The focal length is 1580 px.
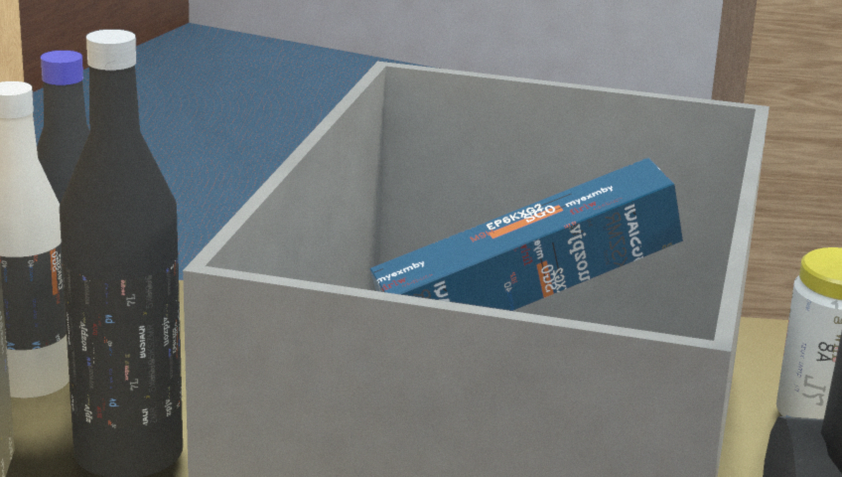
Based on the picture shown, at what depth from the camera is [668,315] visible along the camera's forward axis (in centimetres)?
124.4

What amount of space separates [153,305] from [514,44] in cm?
368.6

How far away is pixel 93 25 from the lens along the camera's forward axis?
182.56 inches

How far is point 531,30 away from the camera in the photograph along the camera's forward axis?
460.6 cm

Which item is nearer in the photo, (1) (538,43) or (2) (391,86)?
(2) (391,86)

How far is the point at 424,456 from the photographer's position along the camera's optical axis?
2.902ft

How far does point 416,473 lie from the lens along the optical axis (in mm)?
890

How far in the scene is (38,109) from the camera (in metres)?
4.312

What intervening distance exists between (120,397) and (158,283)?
84 mm

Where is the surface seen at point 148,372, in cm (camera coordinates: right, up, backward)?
(-18.2, -8.9, -105.5)

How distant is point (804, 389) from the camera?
1157 millimetres

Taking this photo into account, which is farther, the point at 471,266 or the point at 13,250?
the point at 13,250

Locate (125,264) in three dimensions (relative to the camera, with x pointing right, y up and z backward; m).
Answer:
(-0.190, -0.017, -1.017)

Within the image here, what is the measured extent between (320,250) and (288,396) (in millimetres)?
232

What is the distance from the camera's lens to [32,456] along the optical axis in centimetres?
110.2

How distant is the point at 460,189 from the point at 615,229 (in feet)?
0.786

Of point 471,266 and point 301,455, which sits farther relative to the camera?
point 471,266

